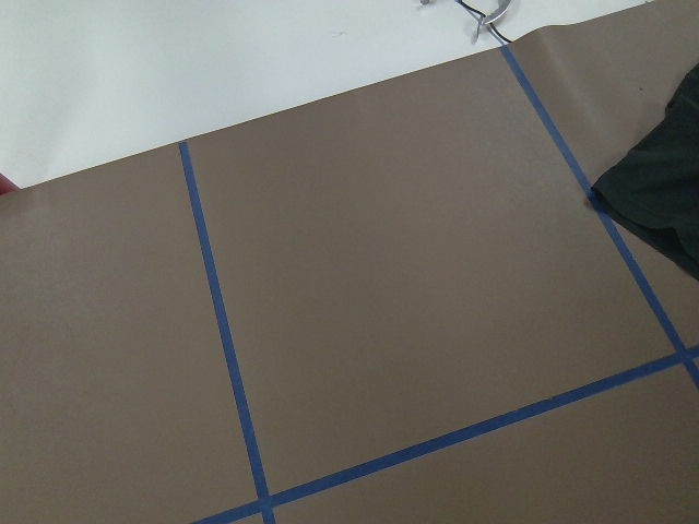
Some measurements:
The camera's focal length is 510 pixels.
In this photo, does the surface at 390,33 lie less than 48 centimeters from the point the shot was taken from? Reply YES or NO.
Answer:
NO
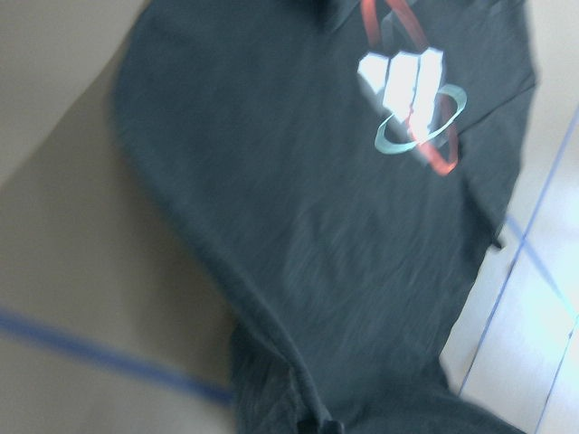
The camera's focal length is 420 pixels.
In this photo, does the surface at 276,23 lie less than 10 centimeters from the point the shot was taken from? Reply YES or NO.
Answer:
NO
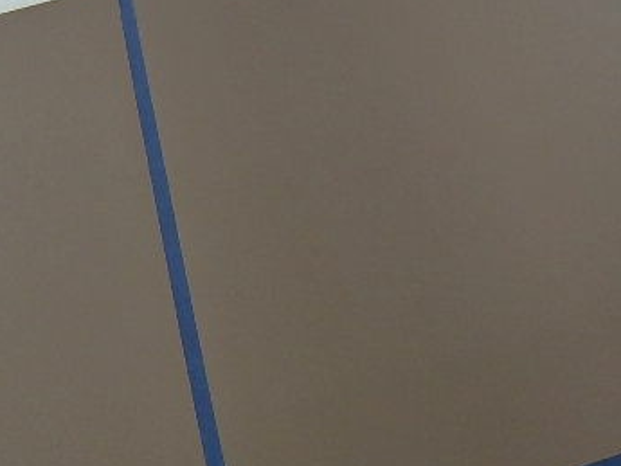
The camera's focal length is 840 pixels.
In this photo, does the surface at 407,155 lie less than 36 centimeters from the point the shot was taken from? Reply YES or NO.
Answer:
NO
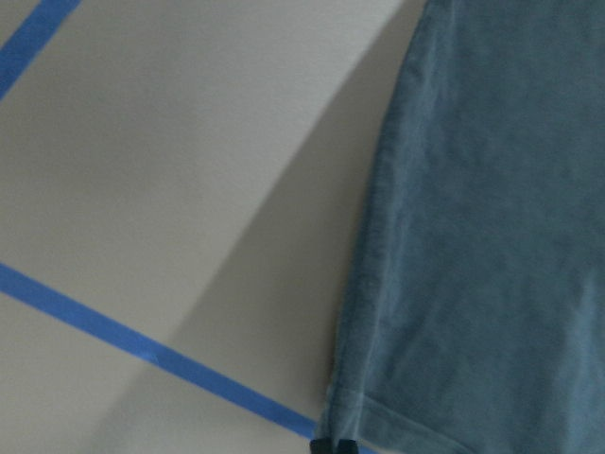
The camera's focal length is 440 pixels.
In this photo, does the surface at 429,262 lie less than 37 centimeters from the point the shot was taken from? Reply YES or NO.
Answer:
YES
